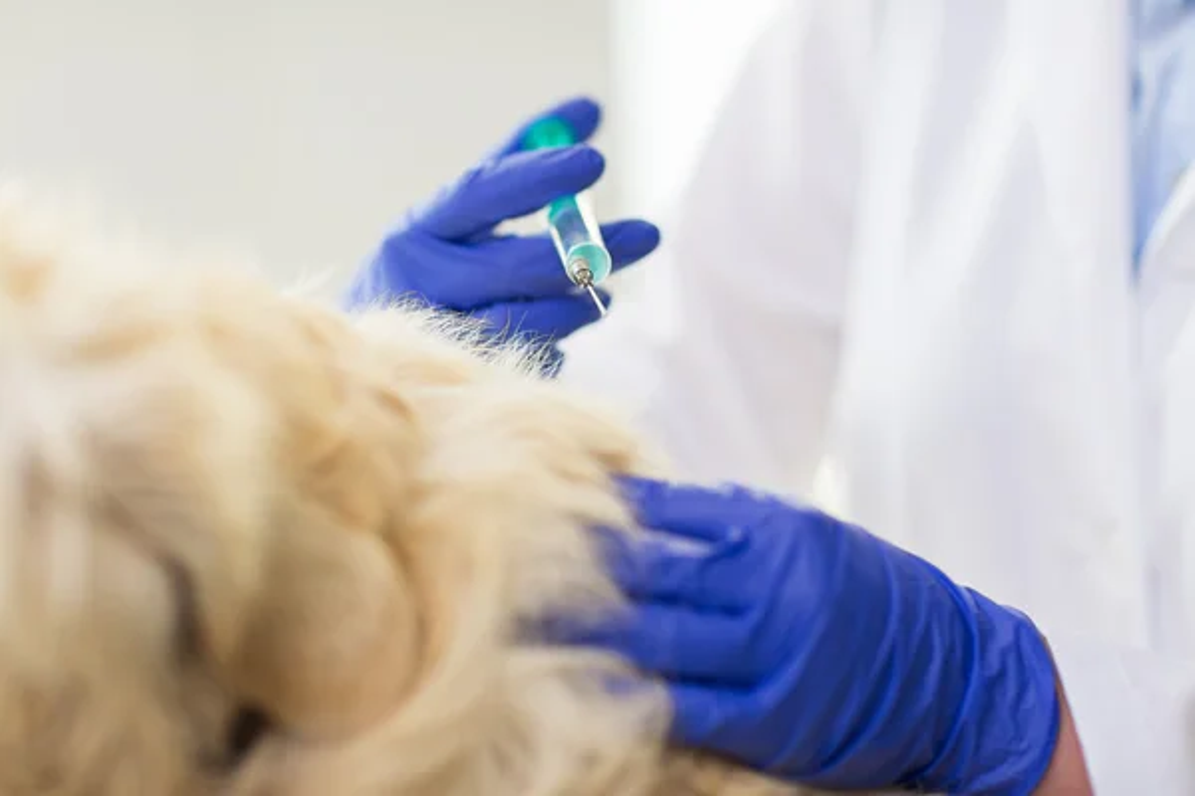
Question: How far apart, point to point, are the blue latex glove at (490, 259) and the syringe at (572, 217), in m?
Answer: ~0.04m.

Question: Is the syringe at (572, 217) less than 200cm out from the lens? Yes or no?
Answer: Yes.

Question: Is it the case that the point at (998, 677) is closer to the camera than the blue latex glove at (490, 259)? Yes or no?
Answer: Yes.

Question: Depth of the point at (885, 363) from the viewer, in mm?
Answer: ~893mm.

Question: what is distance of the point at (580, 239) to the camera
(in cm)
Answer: ~85cm.

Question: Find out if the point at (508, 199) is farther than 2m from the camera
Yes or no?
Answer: No.

